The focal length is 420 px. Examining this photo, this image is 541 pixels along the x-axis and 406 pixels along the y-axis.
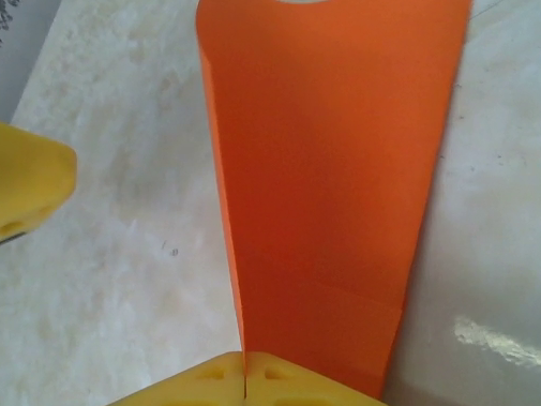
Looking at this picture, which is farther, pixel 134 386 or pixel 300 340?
pixel 134 386

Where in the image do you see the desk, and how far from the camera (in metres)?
(117, 296), 0.205 metres

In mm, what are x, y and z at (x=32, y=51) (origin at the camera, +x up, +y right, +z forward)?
(201, -316, 542)

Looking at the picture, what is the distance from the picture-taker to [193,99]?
0.715 ft

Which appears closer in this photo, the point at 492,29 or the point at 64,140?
the point at 492,29

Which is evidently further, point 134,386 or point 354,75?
point 134,386

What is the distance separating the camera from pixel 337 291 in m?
0.120

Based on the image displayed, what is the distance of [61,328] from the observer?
9.17 inches

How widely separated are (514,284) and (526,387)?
0.022 m

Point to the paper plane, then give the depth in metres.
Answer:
(331, 167), 0.134 metres

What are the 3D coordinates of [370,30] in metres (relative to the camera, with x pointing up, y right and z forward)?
(0.058, 0.033, 0.145)

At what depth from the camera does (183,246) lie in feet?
0.598

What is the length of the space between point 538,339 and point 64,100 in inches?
15.35

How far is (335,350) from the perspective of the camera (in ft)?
0.364

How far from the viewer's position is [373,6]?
148 millimetres

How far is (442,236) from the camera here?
0.112 meters

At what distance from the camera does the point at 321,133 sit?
13.9 cm

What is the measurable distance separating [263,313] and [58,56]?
43.4 centimetres

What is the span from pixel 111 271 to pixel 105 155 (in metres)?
0.089
